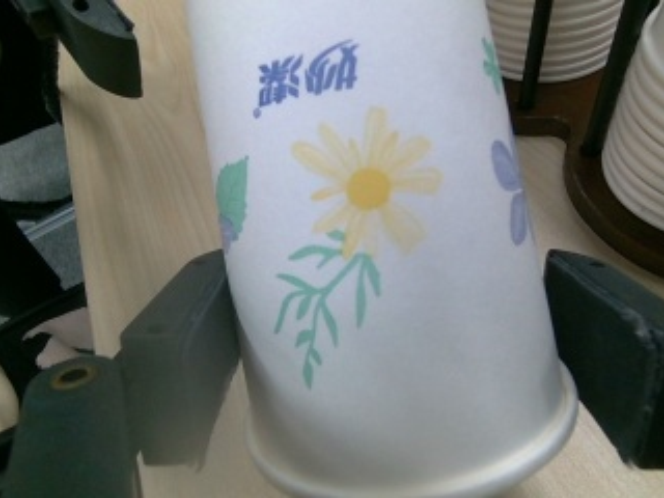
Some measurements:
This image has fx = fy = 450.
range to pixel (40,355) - 11 inches.
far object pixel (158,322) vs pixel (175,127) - Pixel (175,127).
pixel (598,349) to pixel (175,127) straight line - 10 inches.
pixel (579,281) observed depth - 3 inches.
